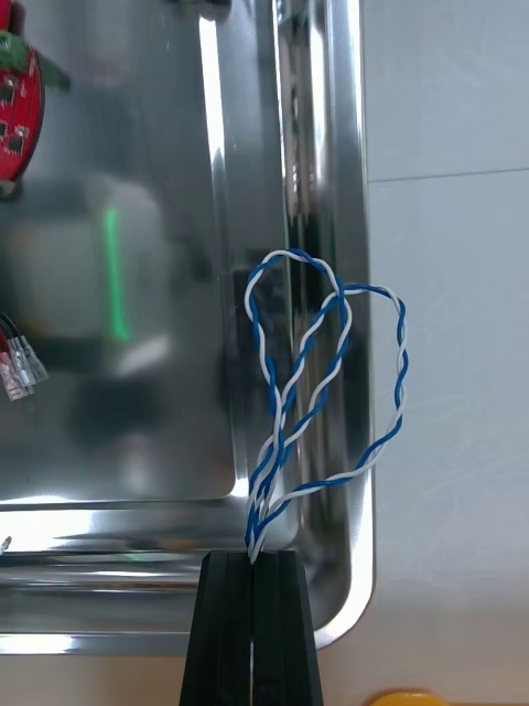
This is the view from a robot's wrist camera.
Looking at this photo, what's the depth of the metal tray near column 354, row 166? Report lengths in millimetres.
about 151 mm
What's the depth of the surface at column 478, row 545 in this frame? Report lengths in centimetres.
about 20.1 cm
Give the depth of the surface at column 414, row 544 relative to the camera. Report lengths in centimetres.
about 20.3 cm
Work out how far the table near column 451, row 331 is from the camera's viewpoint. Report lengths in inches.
about 7.3 in
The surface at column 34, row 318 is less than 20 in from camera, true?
yes
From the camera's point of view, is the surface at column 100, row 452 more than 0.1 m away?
yes
